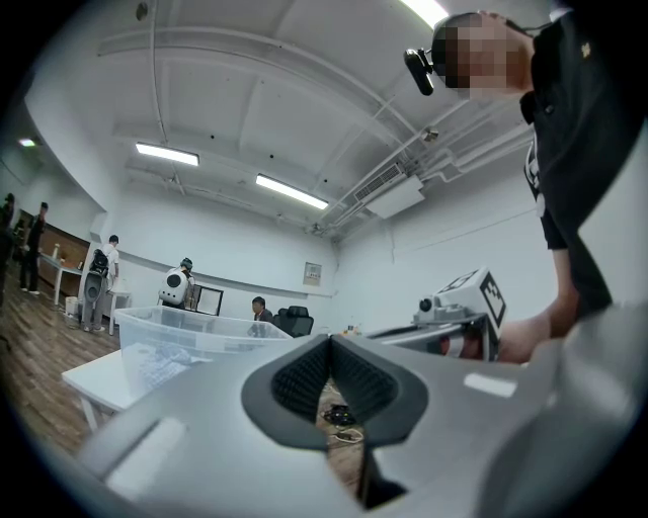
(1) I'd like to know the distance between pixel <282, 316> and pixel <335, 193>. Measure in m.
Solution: 2.510 m
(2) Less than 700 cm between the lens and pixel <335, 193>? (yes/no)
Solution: yes
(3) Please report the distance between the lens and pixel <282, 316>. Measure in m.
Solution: 2.259 m
